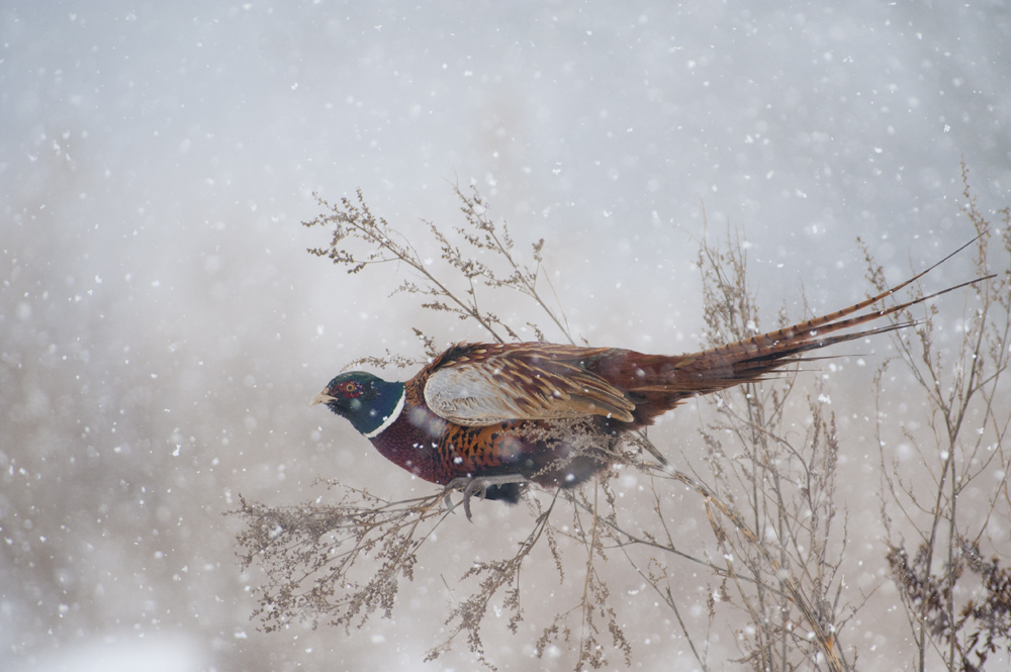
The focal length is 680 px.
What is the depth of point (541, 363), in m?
0.825
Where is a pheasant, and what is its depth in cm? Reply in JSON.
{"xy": [558, 401], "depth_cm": 79.1}
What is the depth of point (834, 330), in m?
0.626
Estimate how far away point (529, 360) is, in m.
0.831
